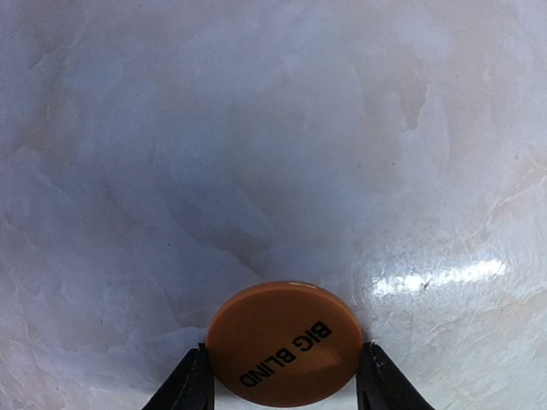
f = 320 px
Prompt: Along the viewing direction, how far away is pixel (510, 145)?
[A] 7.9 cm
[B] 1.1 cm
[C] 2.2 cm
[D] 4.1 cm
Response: A

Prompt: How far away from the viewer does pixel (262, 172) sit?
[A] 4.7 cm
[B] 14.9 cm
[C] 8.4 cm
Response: C

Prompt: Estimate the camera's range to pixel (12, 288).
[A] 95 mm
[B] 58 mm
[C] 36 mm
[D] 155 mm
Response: A

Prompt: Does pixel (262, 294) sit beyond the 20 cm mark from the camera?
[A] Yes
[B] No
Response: B

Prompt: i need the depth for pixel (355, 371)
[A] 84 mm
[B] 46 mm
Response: A

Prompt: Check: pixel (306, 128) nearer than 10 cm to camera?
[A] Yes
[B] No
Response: A

